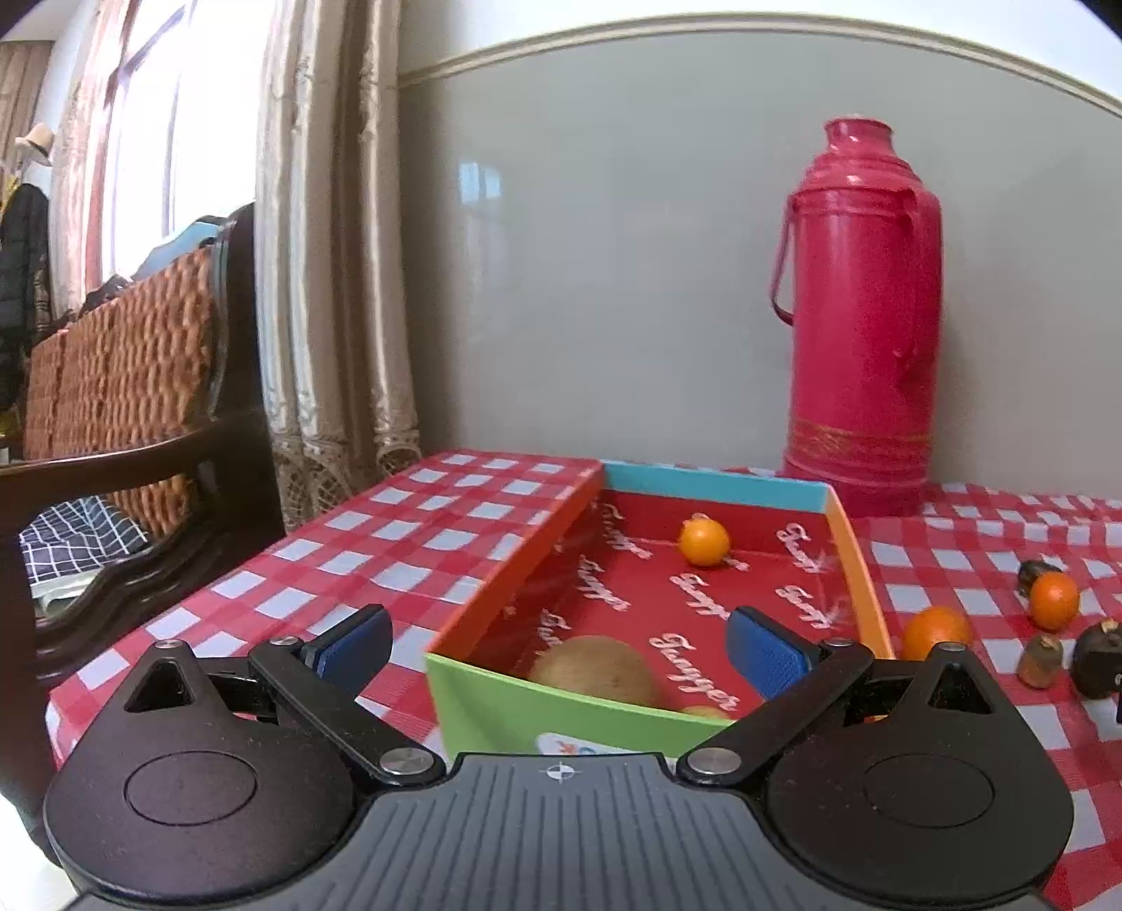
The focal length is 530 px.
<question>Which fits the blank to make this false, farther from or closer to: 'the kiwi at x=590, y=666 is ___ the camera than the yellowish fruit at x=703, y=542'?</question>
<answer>farther from</answer>
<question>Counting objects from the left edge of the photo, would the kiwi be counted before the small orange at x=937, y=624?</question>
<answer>yes</answer>
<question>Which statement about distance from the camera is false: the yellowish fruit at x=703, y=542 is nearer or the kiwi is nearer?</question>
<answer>the yellowish fruit is nearer</answer>
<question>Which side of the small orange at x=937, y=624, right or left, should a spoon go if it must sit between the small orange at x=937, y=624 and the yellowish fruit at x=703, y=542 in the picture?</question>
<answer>left</answer>
